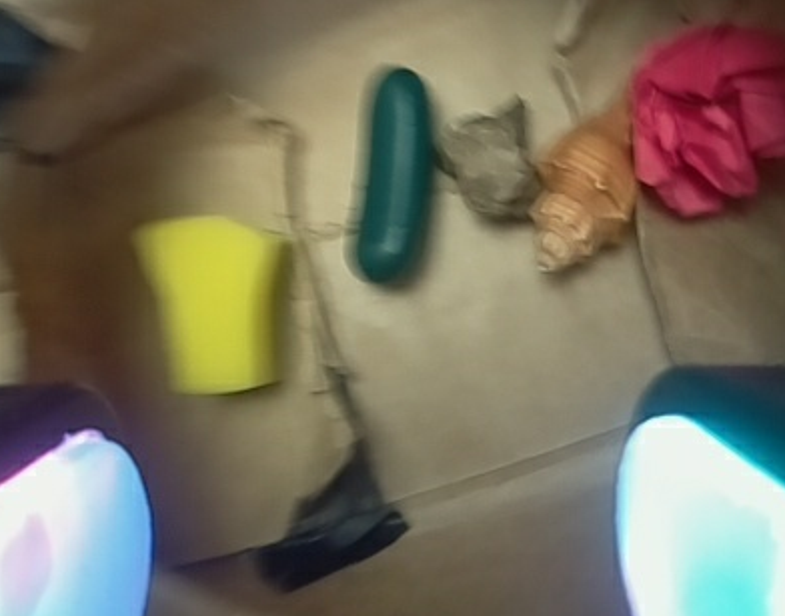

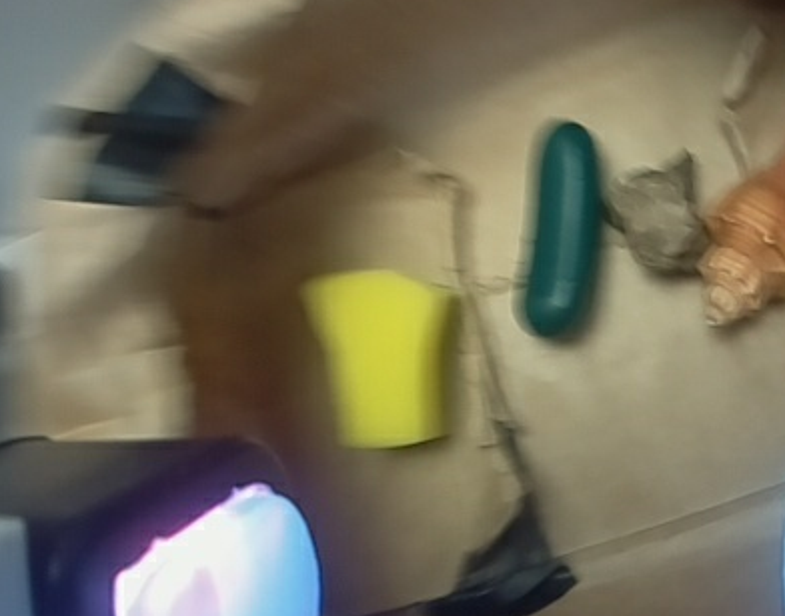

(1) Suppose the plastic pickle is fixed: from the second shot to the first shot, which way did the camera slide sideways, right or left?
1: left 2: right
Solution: 2
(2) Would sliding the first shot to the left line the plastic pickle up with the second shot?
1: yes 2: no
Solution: 2
